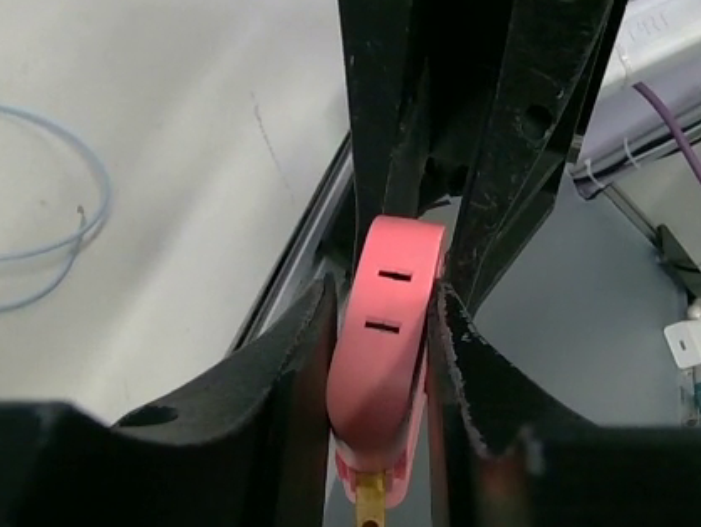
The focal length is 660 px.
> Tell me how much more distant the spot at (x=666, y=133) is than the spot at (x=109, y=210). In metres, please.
0.314
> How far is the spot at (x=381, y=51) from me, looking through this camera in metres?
0.155
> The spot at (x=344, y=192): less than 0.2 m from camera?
no
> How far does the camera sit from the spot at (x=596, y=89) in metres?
0.184
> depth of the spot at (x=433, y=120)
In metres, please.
0.175
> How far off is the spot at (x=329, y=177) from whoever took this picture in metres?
0.537
